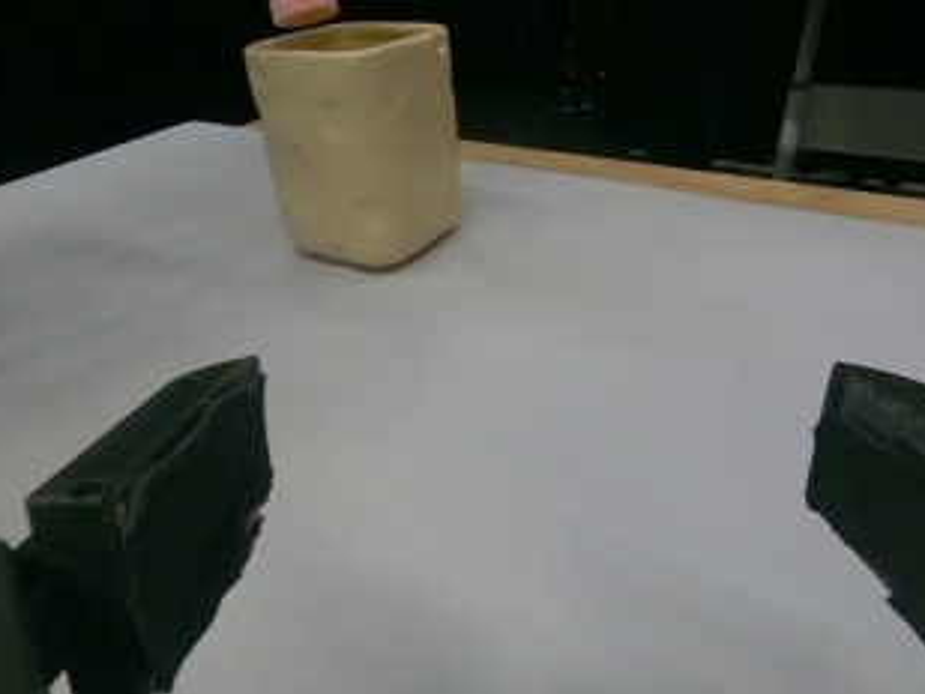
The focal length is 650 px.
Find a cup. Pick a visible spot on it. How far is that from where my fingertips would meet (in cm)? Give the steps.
Where the fingertips would meet: at (523, 396), depth ≈ 11.2 cm
Cup: at (351, 79), depth ≈ 29.0 cm
Ahead = object depth − fingertip depth = 29.0 − 11.2 = 17.8 cm
Right of the fingertips ≈ -6.2 cm
Down from the fingertips ≈ -13.1 cm
Distance = √(ahead² + right² + down²) = √(17.8² + (-6.2)² + (-13.1)²) = 23.0 cm
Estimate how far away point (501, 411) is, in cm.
25.1
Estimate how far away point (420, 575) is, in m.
0.192
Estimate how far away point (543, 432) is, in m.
0.239
